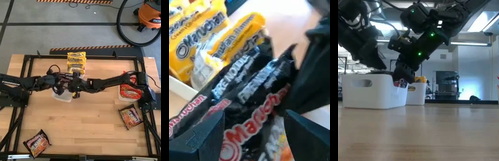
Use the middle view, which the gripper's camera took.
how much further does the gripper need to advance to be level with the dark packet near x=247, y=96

0.017 m forward.

